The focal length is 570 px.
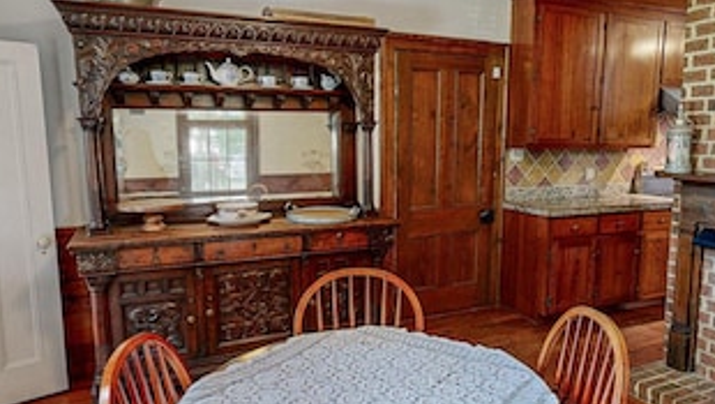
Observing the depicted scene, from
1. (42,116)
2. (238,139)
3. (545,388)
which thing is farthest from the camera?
(238,139)

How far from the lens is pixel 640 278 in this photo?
4.26 meters

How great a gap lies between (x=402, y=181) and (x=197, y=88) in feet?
4.85

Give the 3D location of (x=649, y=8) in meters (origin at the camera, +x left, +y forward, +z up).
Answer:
(-2.31, 4.33, 1.52)

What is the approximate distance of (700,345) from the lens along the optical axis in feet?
9.42

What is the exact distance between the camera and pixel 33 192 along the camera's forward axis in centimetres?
303

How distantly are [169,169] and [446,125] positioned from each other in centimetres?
190

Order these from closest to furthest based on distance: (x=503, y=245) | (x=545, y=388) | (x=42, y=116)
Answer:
(x=545, y=388)
(x=42, y=116)
(x=503, y=245)

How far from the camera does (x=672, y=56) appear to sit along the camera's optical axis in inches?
177

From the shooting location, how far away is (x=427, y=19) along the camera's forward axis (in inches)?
158

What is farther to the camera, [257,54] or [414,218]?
[414,218]

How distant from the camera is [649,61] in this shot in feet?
14.5

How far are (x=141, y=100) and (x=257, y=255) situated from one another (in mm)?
1106

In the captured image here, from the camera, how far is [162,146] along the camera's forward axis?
346cm

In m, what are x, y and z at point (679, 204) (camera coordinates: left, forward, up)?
(-1.73, 2.91, -0.01)

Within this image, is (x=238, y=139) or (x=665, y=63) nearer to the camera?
(x=238, y=139)

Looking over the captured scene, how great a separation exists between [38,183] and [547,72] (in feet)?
10.8

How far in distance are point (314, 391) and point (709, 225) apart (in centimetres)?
228

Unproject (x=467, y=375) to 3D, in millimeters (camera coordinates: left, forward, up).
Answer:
(-320, 1611, -498)

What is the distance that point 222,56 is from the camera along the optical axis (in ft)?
11.3

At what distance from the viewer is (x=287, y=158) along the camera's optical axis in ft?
12.3

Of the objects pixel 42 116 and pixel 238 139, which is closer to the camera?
pixel 42 116

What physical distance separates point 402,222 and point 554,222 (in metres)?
1.07
